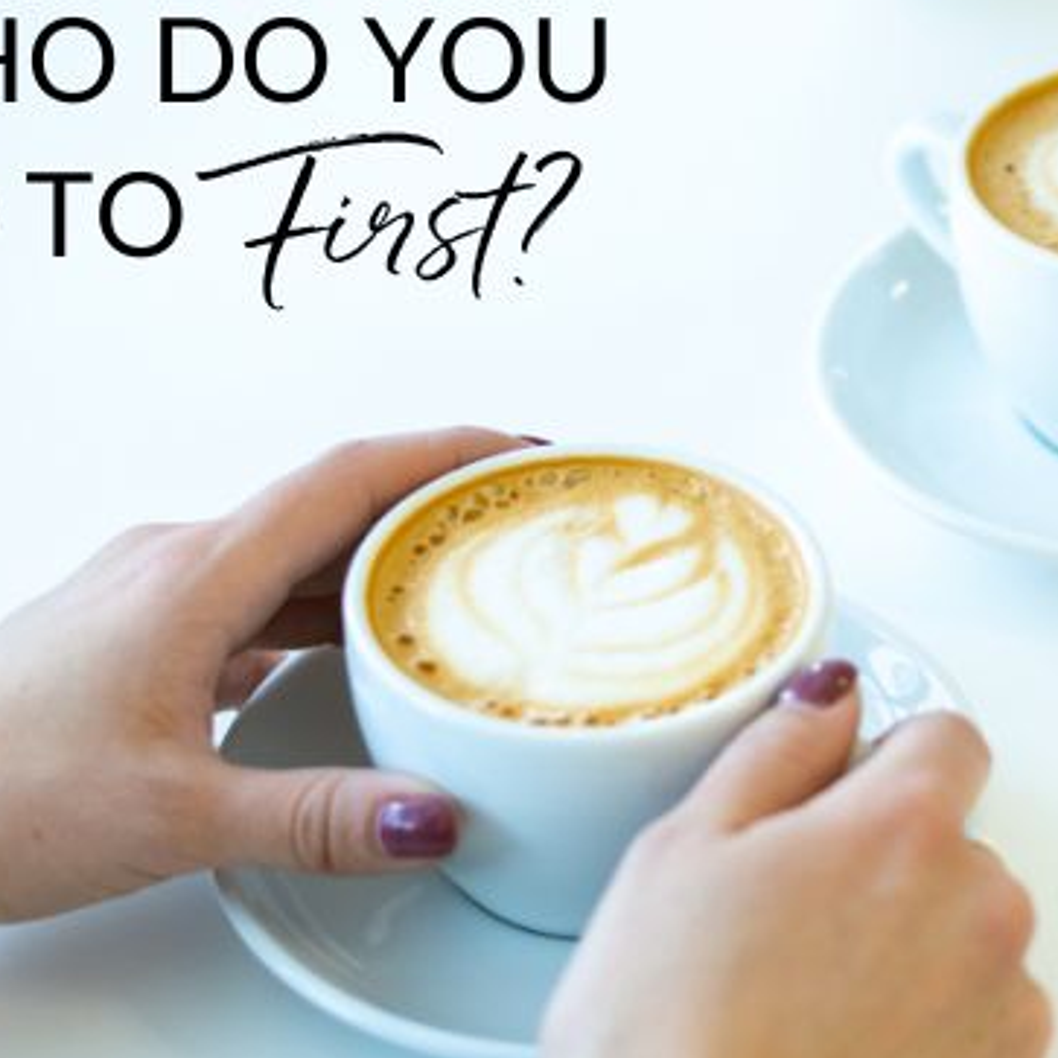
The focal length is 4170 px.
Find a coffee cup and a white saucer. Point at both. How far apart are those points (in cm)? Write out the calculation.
Coffee cup: at (572, 651), depth ~ 80.5 cm
White saucer: at (426, 916), depth ~ 81.3 cm
Gap in the image plane ~ 6.0 cm
Depth gap = 81.3 - 80.5 = 0.8 cm
Straight-line distance = sqrt(gap in the image plane**2 + depth gap**2) = sqrt(6.0**2 + 0.8**2) = 6.1 cm
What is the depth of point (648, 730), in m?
0.782
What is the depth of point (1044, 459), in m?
0.946
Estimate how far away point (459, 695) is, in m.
0.793
